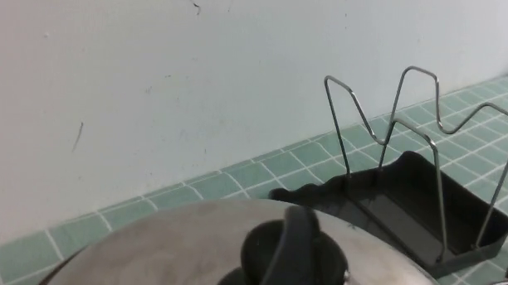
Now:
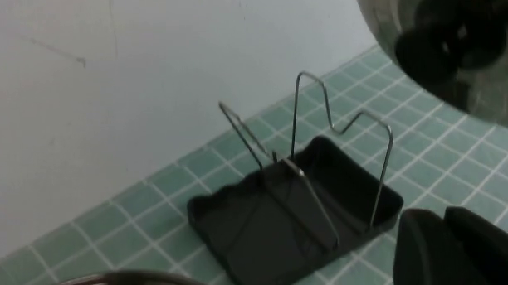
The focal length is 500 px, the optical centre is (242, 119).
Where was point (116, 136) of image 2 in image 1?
[208, 108]
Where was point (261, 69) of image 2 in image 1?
[350, 80]
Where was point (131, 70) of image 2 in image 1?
[238, 39]
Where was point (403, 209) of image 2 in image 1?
[506, 238]
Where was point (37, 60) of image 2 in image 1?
out of view
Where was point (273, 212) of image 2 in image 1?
[360, 219]
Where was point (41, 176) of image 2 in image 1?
[132, 129]
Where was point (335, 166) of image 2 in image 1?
[427, 186]
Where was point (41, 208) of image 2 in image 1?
[122, 166]
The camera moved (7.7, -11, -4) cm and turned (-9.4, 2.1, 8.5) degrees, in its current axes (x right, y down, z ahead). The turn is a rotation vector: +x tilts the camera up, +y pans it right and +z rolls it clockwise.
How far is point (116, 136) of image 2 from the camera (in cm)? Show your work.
In image 1: (208, 108)
Lens distortion: small
With the camera's turn undone = (208, 108) rotated by (9.4, -2.1, -8.5) degrees = (181, 32)
Shift in y = 32 - 136 = -104 px
Pixels from centre = 32 - 119 = -87 px
Depth = (focal length * move down - pixels from centre * move ahead) / shift = (500 * (-11) - (-87) * (-4)) / (-104) = (-5500 - 348) / (-104) = -5848 / (-104) = 56.2 cm
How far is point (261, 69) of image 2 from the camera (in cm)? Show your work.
In image 1: (350, 80)
Lens distortion: small
With the camera's turn undone = (350, 80) rotated by (9.4, -2.1, -8.5) degrees = (321, -18)
Shift in y = -18 - 69 = -87 px
Pixels from centre = -18 - 119 = -137 px
Depth = (focal length * move down - pixels from centre * move ahead) / shift = (500 * (-11) - (-137) * (-4)) / (-87) = (-5500 - 548) / (-87) = -6048 / (-87) = 69.5 cm
